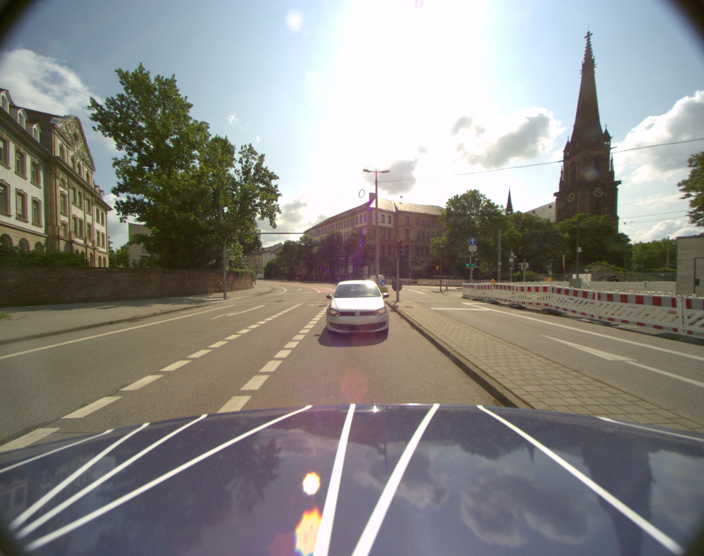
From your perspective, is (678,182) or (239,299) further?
(678,182)

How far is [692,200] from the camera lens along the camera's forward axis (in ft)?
103

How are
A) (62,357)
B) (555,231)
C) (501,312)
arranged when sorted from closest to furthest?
(62,357)
(501,312)
(555,231)

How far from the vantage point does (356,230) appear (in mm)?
70229

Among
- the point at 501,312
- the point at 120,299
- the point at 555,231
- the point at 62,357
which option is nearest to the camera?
the point at 62,357

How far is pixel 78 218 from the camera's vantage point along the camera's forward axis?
34577 millimetres

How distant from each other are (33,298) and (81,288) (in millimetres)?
1903

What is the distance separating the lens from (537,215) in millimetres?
53583

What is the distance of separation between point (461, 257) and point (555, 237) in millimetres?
18237

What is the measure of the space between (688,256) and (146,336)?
18260mm

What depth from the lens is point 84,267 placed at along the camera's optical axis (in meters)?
15.6

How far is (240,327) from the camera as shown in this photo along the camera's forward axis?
8.75 meters

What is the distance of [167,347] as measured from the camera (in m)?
6.31

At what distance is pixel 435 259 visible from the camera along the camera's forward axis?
199ft

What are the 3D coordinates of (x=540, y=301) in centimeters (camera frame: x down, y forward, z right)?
(136, 1625, 1229)

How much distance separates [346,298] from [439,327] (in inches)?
121

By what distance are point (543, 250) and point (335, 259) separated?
47501 millimetres

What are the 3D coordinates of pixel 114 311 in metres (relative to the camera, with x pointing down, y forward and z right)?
(1.56, 12.46, -12.05)

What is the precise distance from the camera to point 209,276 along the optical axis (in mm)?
23725

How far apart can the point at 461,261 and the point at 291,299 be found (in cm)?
5482

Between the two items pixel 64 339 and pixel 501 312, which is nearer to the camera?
pixel 64 339

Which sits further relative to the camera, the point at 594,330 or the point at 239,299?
the point at 239,299

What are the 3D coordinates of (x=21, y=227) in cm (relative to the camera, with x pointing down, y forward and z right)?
(-497, 2335, -3135)
